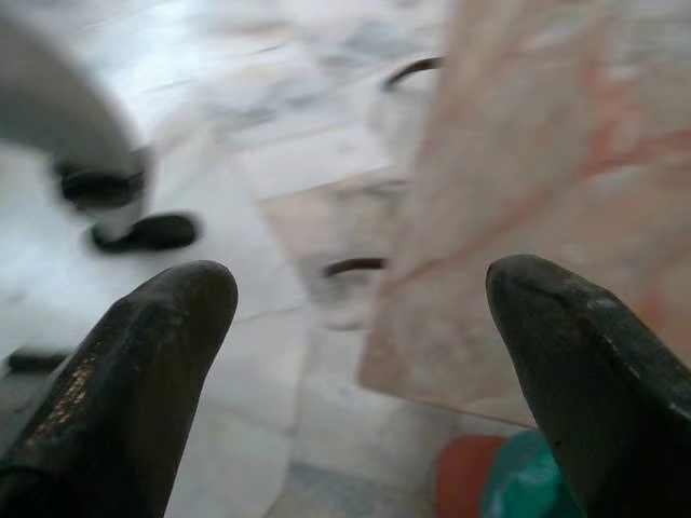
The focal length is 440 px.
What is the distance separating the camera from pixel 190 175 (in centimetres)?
85.1

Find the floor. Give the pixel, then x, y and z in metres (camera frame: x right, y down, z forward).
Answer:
(204,119), at (-0.286, -0.278, 0.883)

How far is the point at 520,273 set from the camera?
0.293 feet

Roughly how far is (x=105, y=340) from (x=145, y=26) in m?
1.053

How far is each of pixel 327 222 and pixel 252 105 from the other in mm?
299

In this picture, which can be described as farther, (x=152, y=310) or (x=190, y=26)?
(x=190, y=26)

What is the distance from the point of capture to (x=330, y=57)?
0.976m

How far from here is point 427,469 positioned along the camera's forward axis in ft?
2.669

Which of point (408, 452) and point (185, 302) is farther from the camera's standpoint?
point (408, 452)

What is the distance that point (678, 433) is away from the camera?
0.175 ft

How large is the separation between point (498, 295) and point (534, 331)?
1.8cm

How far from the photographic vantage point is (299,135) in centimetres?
91.4

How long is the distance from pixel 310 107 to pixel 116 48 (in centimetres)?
41.3

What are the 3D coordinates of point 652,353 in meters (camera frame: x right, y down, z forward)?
(0.044, 0.014, 0.061)

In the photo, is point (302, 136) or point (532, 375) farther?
point (302, 136)

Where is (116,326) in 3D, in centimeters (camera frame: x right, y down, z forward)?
(-3.4, 1.1, 6.5)

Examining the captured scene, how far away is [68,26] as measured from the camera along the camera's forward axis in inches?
34.62

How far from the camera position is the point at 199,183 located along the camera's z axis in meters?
0.851
